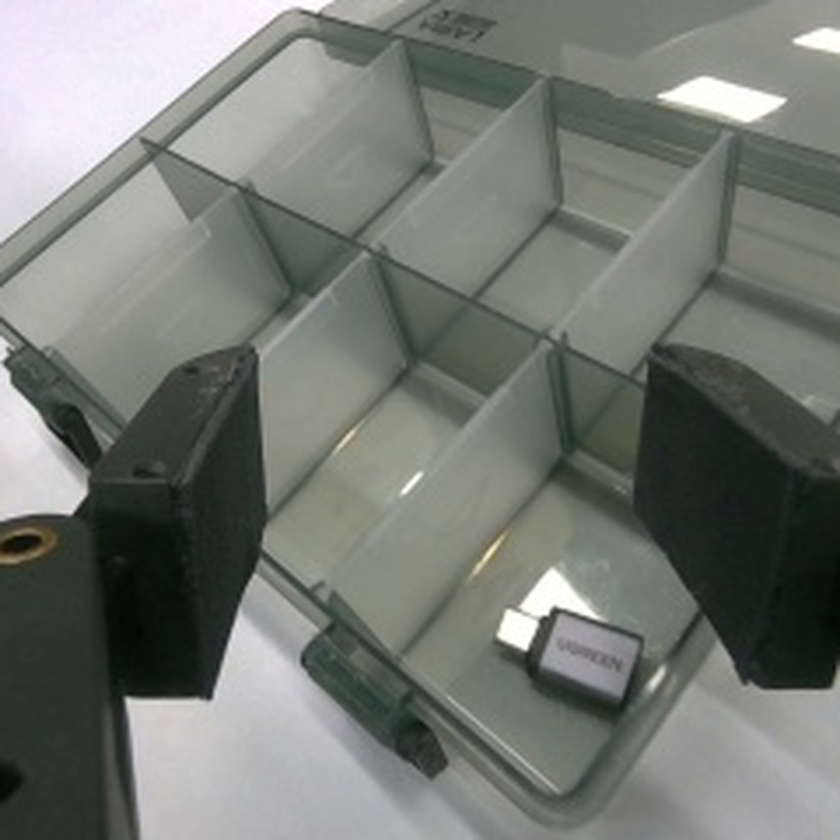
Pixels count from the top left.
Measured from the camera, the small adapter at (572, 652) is 6in away.
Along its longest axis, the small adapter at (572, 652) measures 1in.
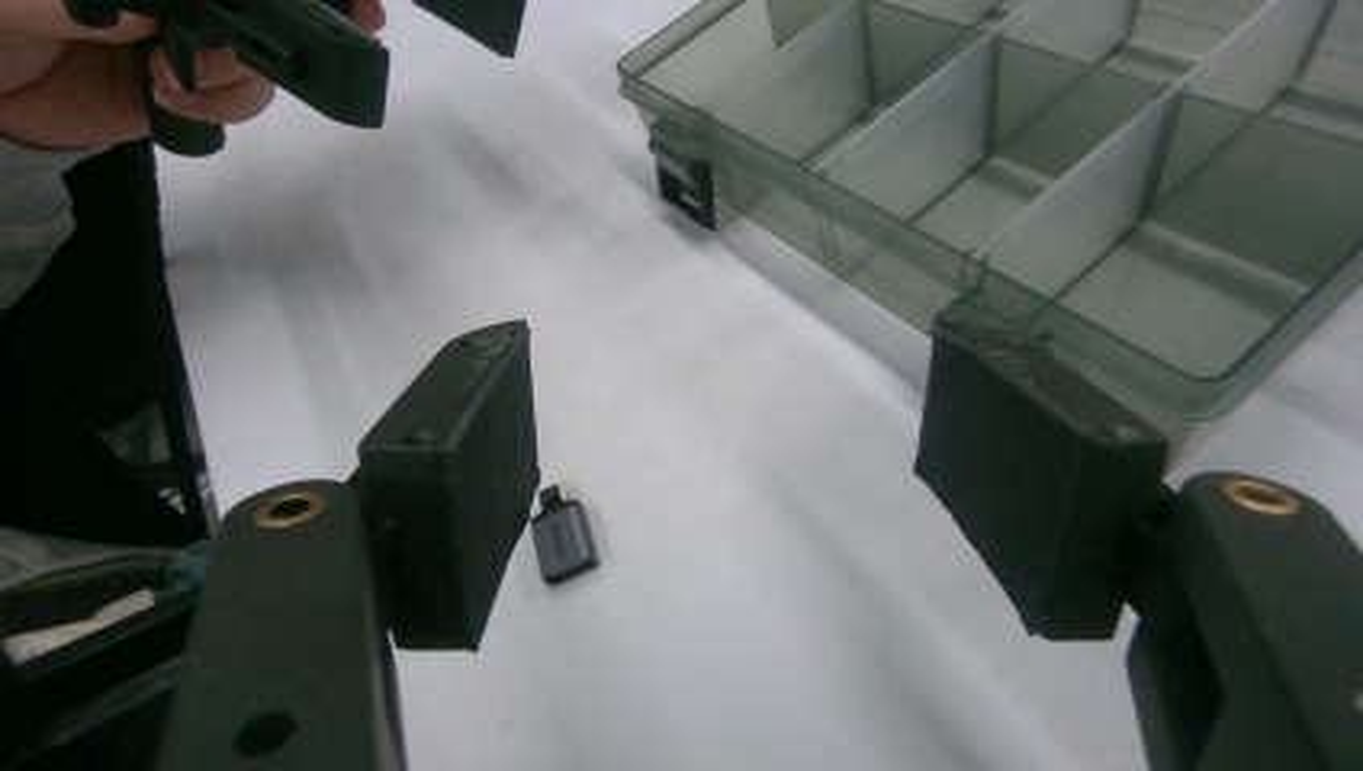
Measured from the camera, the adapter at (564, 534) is 7in away.
